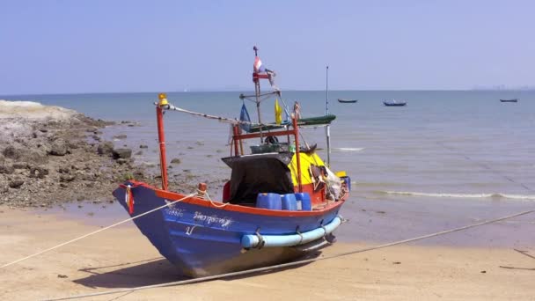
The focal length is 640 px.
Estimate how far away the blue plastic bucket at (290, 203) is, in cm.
1063.3
